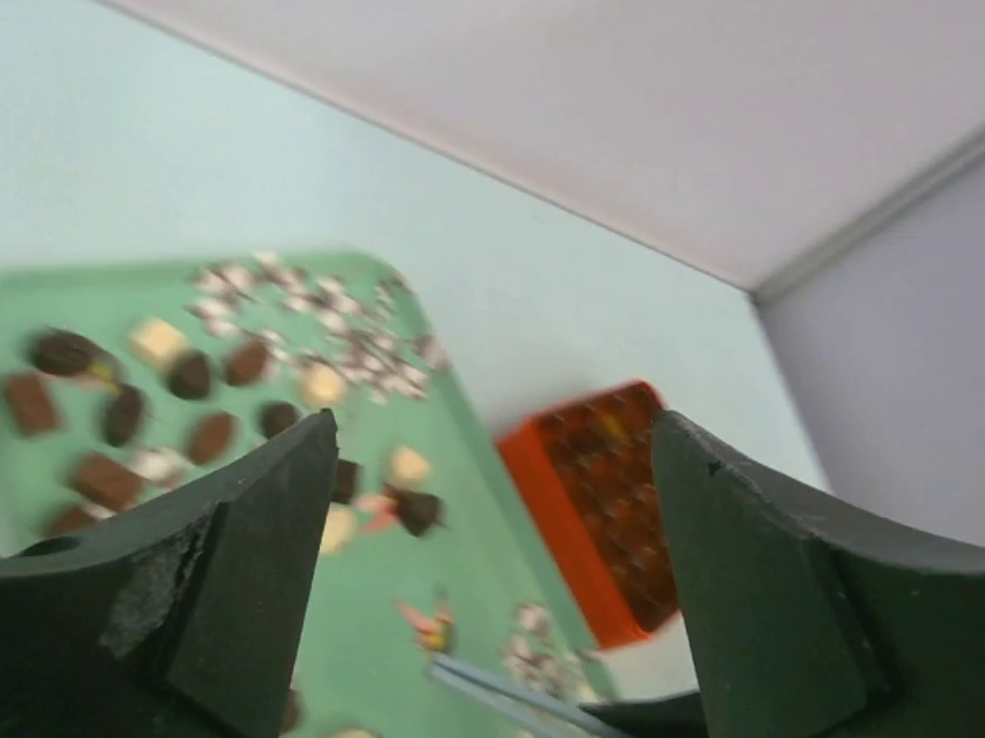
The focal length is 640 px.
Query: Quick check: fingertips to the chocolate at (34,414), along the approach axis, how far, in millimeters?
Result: approx. 106 millimetres
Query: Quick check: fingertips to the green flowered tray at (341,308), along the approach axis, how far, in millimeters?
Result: approx. 268 millimetres
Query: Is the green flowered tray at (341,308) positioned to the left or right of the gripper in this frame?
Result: left
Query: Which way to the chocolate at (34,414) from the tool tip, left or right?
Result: left
